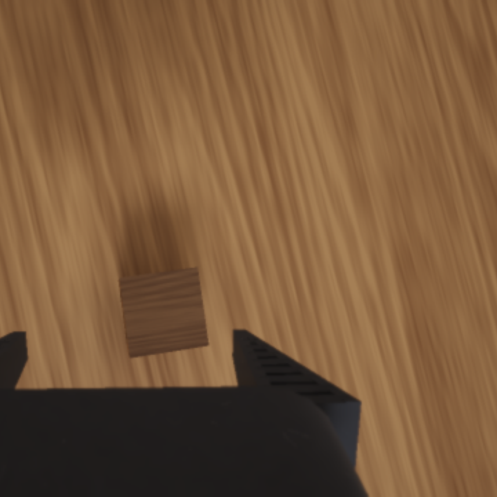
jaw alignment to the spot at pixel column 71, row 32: 3.9 centimetres to the left, 11.4 centimetres up
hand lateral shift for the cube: 1.0 centimetres to the right
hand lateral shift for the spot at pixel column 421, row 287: 15.1 centimetres to the right
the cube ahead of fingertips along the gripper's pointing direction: 6.2 centimetres
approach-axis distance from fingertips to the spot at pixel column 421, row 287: 11.4 centimetres
